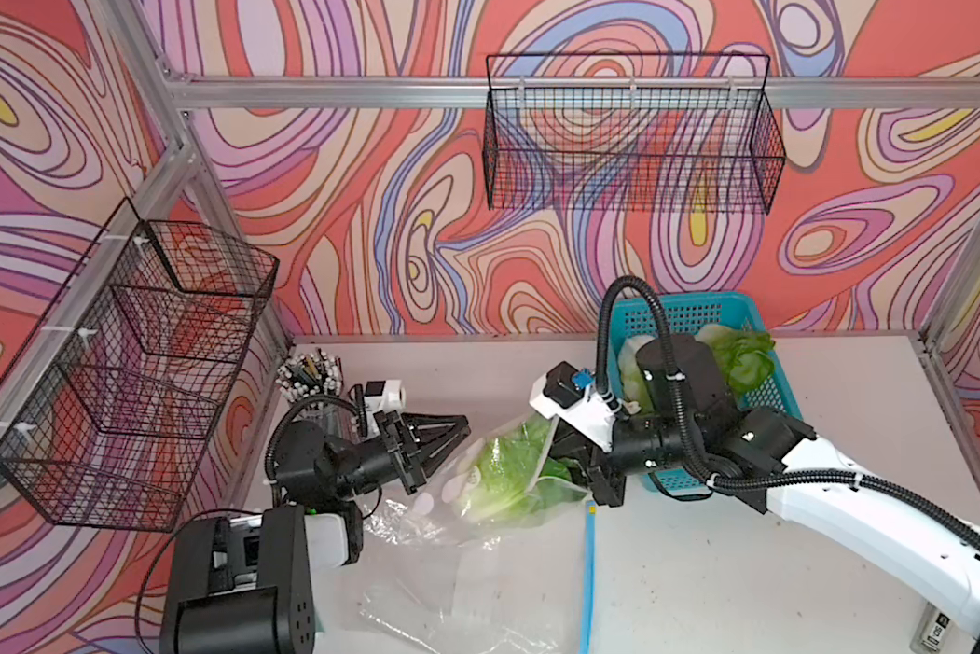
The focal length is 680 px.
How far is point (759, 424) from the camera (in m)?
0.593
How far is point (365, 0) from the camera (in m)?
0.849
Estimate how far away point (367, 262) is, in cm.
114.1
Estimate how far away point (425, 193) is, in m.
1.051
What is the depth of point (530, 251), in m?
1.137
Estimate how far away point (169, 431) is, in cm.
76.4
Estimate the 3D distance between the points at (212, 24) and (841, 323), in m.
1.077
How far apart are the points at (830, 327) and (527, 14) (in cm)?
75.3
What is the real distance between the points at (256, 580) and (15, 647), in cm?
38.2
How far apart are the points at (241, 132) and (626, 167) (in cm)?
55.0
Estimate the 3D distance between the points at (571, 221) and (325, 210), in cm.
38.4
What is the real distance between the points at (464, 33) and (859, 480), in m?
0.739
